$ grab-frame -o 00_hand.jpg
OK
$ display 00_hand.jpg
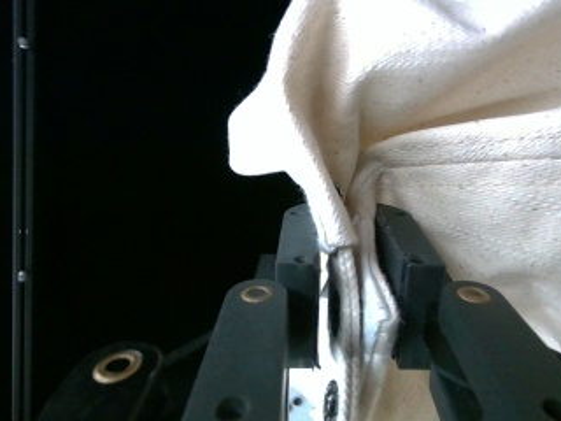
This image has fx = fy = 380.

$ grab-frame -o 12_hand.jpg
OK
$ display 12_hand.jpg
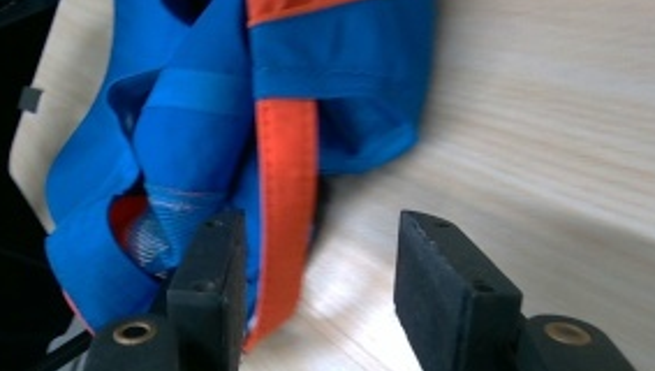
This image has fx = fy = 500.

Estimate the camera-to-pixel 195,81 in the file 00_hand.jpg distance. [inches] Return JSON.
{"answer_in": 40.2}
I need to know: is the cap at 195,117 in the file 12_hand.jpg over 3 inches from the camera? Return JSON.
{"answer": true}
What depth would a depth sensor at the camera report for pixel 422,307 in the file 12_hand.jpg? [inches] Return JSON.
{"answer_in": 3.5}
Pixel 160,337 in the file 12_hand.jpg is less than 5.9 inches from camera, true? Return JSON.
{"answer": true}
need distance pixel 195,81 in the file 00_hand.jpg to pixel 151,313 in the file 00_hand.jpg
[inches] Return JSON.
{"answer_in": 24.6}
